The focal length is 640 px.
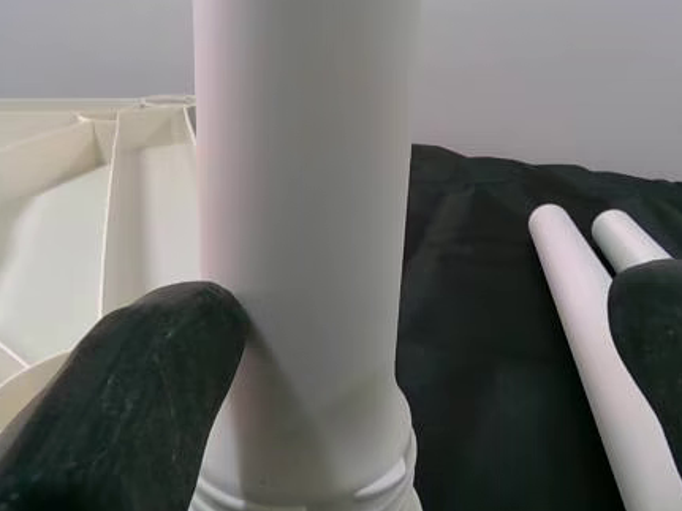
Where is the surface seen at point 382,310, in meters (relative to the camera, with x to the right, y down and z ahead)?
(0.007, 0.009, 0.109)

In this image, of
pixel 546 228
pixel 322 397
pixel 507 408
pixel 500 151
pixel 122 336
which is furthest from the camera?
pixel 500 151

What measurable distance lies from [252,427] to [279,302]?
0.02m

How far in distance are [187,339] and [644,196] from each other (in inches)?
17.92

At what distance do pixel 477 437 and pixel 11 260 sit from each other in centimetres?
22.9

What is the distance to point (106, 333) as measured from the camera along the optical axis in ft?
0.24

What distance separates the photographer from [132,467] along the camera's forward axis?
0.06 m

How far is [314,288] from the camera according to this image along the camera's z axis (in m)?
0.10

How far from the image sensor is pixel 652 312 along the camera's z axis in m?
0.08

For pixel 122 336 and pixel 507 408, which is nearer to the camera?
pixel 122 336

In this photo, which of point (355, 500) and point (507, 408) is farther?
point (507, 408)

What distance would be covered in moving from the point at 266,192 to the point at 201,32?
2.5cm

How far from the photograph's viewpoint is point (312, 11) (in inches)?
3.35

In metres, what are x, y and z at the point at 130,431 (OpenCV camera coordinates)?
(-0.020, 0.017, 0.063)

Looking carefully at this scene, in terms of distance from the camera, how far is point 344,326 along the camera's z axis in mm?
103

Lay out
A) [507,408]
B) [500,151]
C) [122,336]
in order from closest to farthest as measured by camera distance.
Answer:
[122,336], [507,408], [500,151]

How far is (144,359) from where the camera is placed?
0.229 ft

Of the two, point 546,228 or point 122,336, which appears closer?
point 122,336

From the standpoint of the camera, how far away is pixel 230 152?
95 mm

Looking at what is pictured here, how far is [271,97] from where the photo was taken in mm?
89

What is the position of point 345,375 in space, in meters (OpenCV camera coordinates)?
(0.001, 0.020, 0.106)

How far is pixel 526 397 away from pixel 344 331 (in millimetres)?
171
